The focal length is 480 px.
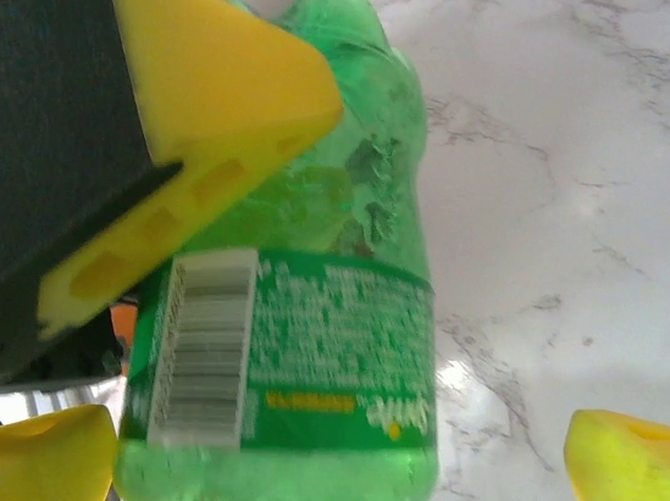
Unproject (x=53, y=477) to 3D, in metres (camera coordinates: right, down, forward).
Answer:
(-0.044, 0.036, 0.075)

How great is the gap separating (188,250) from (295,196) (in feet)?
0.067

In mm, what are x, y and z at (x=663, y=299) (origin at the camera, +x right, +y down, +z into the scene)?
(147, 22, 212)

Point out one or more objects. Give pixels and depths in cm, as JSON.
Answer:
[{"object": "barcode", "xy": [204, 341], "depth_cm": 7.6}, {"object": "green bottle", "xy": [302, 317], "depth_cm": 7.7}]

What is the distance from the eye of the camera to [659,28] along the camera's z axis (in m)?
0.276

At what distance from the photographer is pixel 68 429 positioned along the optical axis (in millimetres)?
80

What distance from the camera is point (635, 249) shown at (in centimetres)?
22.9

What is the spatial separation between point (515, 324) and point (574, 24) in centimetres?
21.1

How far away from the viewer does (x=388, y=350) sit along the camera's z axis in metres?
0.082

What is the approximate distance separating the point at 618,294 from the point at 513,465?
94mm

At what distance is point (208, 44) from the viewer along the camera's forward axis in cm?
6.8

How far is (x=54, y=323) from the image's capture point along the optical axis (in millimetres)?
71

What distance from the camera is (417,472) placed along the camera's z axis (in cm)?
8.1

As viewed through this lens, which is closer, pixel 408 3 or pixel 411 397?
pixel 411 397

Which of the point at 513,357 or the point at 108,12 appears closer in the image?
the point at 108,12

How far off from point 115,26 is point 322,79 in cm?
3.2

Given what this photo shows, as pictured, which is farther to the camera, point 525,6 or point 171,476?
point 525,6

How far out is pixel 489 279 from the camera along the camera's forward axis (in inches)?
10.48
